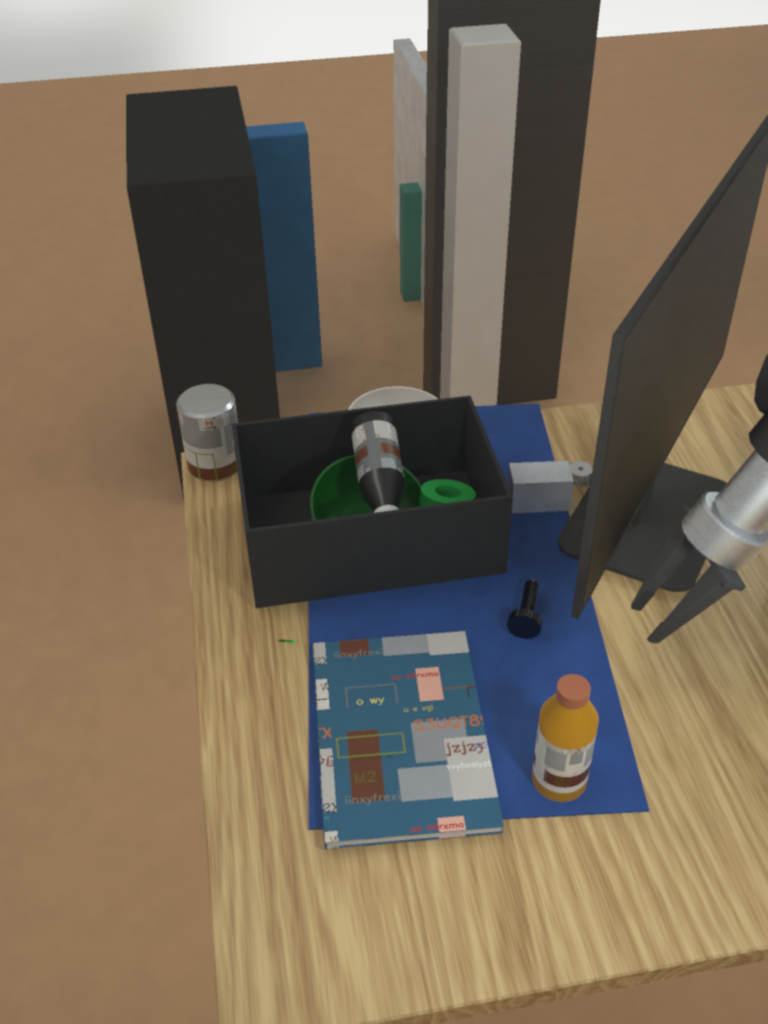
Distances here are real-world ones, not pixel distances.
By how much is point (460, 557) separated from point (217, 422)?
359 mm

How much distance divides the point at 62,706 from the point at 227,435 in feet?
3.81

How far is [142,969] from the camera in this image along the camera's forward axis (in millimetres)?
1872

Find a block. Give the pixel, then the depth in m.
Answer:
(540,486), 1.338 m

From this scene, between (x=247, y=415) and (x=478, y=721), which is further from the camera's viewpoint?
(x=247, y=415)

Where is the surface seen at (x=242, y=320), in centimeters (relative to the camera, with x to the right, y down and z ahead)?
(-32.3, -43.8, 246.1)

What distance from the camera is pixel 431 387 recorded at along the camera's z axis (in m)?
3.01

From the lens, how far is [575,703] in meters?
0.97

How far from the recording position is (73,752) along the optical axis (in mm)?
2216

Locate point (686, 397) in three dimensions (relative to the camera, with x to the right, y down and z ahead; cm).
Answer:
(36.4, -13.8, 129.5)

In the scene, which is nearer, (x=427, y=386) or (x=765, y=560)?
(x=765, y=560)

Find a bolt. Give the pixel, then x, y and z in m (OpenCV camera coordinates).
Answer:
(526, 614), at (0.157, 0.113, 1.183)

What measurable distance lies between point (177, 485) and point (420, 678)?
71.44 inches

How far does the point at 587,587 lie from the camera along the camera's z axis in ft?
3.61

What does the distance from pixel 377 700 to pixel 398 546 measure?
18.6 centimetres

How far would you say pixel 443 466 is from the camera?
1.42 metres

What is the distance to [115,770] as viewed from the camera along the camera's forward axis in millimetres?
2181

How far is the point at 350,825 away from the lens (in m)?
1.02

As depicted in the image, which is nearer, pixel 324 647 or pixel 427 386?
pixel 324 647
